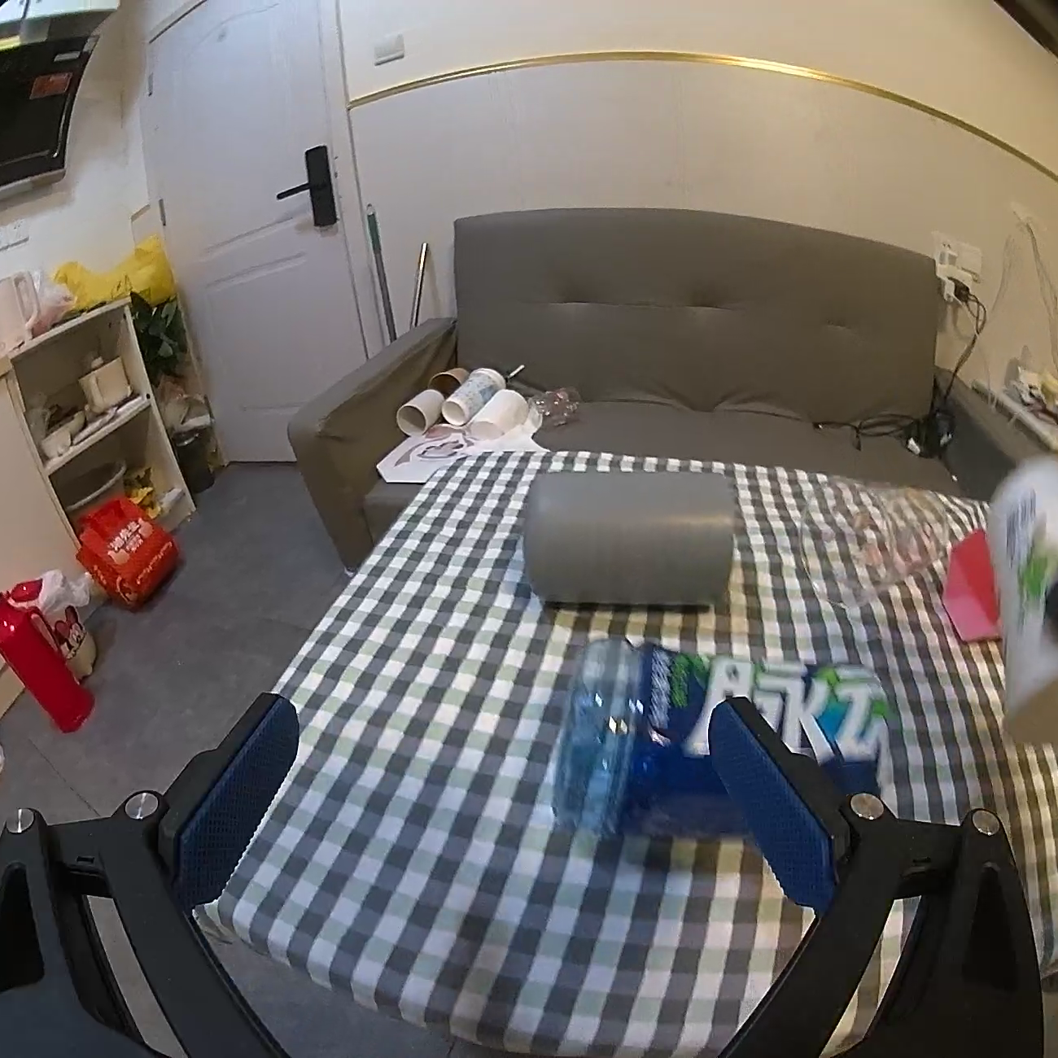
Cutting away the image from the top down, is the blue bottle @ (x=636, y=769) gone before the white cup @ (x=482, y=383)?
No

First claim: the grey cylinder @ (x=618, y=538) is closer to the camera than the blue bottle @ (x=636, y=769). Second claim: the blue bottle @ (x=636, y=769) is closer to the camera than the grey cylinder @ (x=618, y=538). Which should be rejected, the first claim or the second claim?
The first claim

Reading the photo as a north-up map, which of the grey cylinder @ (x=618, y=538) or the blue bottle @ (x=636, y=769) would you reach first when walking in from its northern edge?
The grey cylinder

